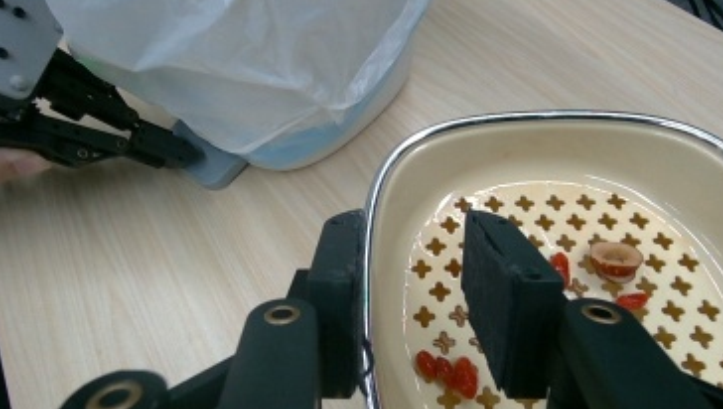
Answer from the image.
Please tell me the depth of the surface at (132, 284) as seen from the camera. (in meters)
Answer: Roughly 0.281 m.
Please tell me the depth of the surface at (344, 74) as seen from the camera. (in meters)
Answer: Roughly 0.238 m.
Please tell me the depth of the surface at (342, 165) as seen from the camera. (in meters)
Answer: Roughly 0.321 m.
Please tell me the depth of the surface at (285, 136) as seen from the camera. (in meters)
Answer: Roughly 0.268 m.
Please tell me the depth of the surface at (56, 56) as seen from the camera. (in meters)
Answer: Roughly 0.253 m.
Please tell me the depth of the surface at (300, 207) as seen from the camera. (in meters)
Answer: Roughly 0.304 m.
